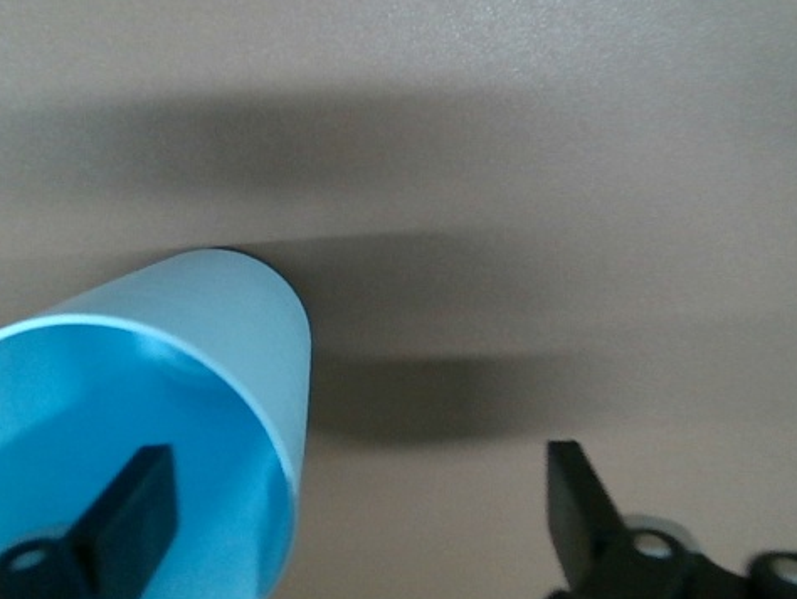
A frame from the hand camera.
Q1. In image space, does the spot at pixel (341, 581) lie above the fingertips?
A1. no

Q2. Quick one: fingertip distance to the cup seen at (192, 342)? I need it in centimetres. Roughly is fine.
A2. around 6 centimetres

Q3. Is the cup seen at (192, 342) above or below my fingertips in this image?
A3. above

